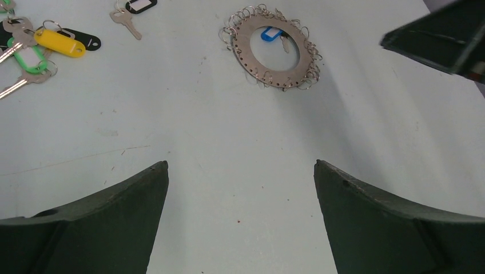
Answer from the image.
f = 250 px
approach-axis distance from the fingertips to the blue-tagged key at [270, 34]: 30.4 centimeters.
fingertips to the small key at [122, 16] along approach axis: 24.9 centimeters.
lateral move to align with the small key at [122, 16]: Left: 16.0 centimeters.
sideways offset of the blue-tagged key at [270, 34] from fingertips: Right: 4.5 centimeters.
